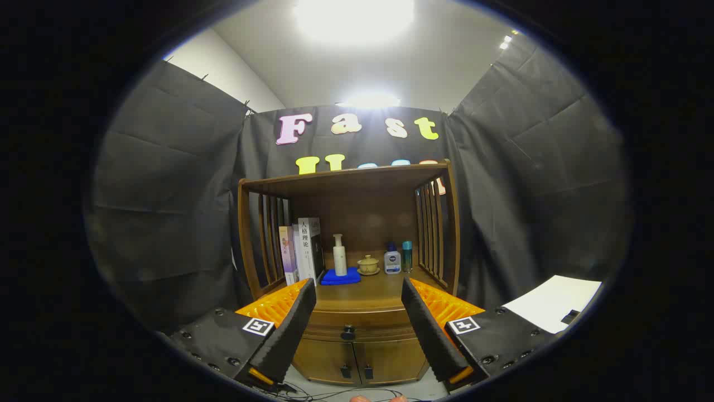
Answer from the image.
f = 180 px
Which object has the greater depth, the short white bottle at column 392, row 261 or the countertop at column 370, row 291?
short white bottle
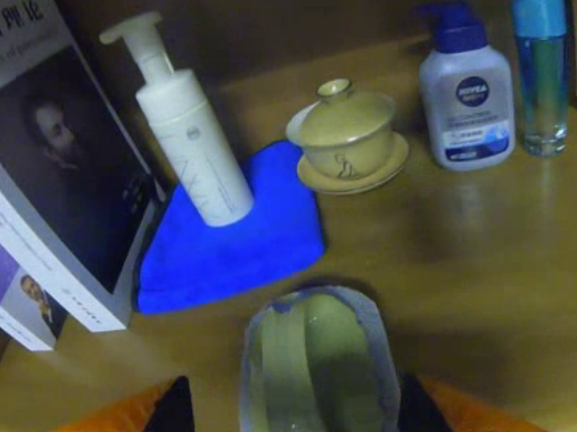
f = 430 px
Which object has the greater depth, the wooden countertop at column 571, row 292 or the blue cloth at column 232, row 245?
blue cloth
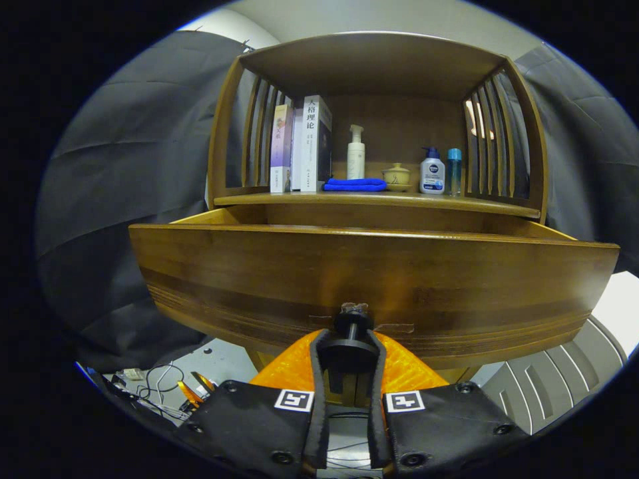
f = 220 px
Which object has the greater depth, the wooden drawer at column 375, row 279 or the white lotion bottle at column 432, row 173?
white lotion bottle
